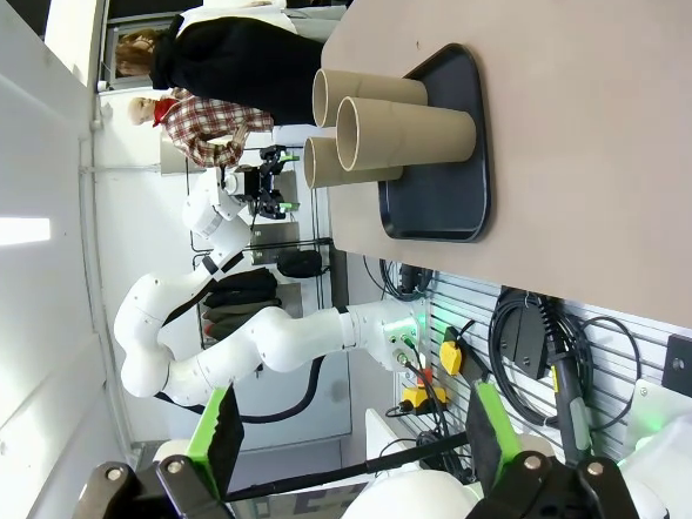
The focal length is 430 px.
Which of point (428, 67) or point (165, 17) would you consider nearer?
point (428, 67)

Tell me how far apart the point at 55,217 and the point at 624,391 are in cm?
381.3

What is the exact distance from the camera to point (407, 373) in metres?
0.996

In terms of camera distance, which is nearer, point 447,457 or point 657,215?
point 657,215

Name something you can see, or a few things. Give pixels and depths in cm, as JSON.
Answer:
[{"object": "cups", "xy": [405, 132], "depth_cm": 46.1}]

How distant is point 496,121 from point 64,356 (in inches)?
140.21

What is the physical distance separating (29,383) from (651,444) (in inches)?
123.03

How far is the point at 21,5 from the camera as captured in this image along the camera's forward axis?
9.457ft

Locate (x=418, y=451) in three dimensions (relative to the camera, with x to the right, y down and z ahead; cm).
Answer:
(12.1, 31.5, 64.4)

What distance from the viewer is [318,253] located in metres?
4.403

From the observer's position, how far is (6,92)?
2003mm

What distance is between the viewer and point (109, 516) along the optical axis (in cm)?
7.8

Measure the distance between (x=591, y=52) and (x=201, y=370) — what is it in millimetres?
969

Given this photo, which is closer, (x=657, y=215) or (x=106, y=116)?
(x=657, y=215)

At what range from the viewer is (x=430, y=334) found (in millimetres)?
970

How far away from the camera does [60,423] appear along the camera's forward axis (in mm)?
2486

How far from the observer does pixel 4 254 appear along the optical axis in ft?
6.829

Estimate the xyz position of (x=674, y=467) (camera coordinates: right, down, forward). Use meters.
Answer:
(0.310, 0.190, 0.276)
